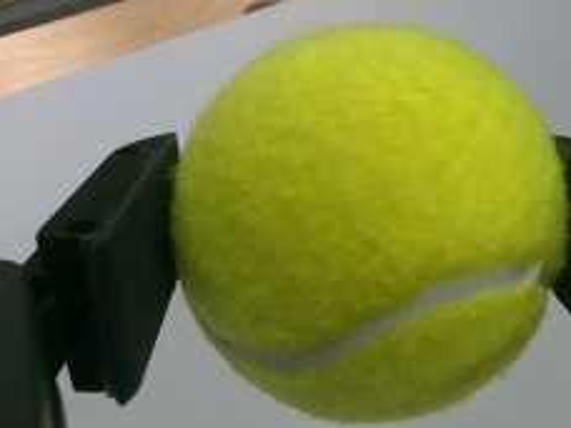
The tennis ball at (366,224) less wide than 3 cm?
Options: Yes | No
No
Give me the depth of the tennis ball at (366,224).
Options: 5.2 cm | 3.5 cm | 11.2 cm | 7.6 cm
7.6 cm
